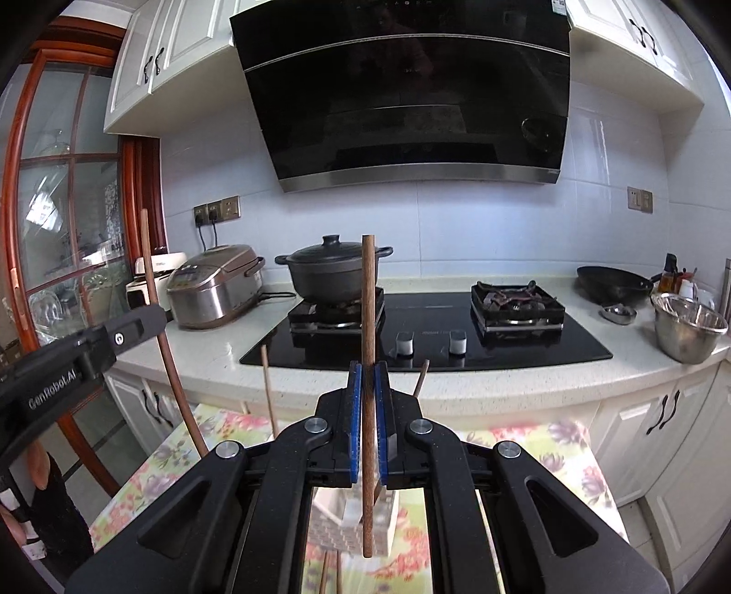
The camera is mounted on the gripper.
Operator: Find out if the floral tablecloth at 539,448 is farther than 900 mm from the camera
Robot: no
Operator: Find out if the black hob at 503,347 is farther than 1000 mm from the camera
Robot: no
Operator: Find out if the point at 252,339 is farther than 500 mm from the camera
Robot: yes
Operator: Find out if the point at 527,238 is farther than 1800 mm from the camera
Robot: no
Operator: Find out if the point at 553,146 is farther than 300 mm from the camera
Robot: yes
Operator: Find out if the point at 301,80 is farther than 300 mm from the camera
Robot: yes
